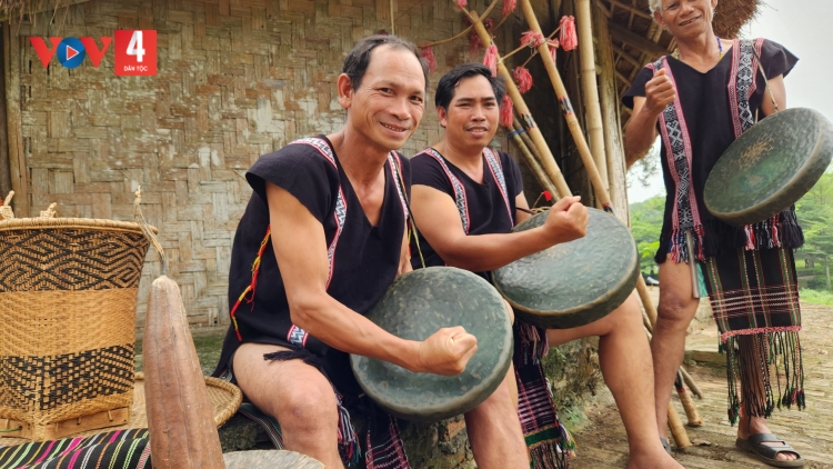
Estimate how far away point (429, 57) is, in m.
3.887
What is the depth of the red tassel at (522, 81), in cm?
398.2
